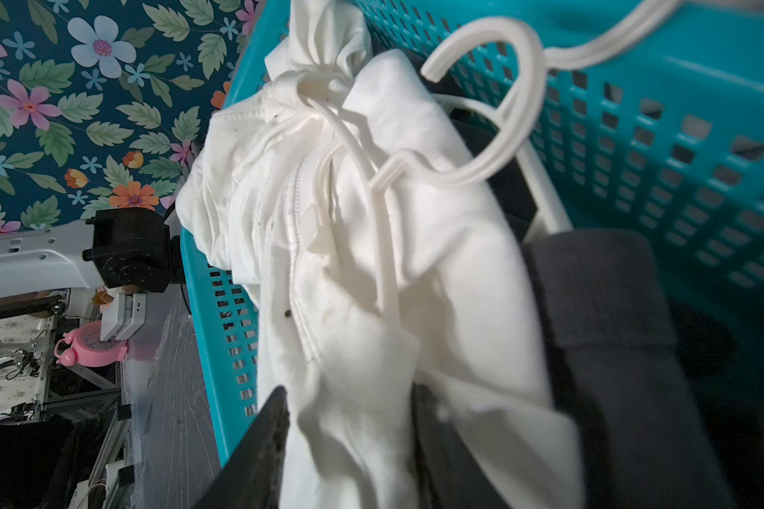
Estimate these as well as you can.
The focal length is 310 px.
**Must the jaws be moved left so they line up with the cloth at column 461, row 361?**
No.

